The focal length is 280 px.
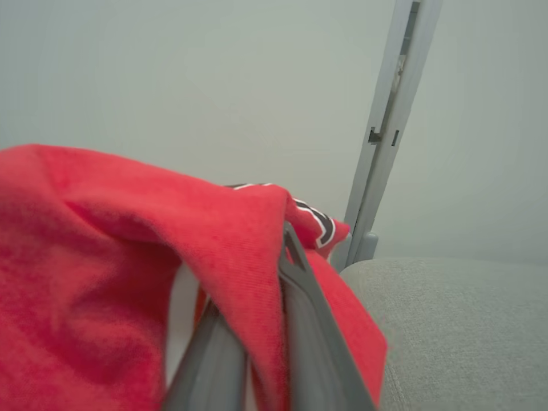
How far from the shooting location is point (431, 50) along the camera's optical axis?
552 mm

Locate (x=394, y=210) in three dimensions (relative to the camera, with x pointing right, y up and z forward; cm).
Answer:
(29.7, -1.2, 71.0)

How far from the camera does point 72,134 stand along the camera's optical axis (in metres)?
0.613

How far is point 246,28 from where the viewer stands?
53.2cm

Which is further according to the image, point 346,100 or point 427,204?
point 427,204

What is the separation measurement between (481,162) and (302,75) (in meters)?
0.453

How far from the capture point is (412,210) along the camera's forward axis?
710 mm

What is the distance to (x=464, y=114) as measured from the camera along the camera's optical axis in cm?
60.5

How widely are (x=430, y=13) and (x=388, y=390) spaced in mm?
622

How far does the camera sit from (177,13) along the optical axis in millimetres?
515

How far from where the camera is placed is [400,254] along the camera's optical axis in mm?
764

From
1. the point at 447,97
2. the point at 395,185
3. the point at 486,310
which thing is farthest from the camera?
the point at 395,185

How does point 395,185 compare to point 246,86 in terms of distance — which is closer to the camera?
point 246,86

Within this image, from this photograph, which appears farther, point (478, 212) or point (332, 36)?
point (478, 212)

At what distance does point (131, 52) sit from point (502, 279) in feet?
2.486

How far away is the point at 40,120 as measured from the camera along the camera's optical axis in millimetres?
596

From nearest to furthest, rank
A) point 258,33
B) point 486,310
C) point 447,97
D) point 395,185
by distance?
point 486,310
point 258,33
point 447,97
point 395,185

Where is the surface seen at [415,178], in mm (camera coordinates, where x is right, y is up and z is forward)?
(330, 63, 672)

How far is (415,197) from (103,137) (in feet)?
2.465

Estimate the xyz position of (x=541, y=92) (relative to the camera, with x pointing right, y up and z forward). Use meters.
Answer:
(0.550, 0.233, 0.581)

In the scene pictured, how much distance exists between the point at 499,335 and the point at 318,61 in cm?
52.2

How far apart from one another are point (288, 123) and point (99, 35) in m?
0.422

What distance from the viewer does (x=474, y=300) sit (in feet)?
1.211
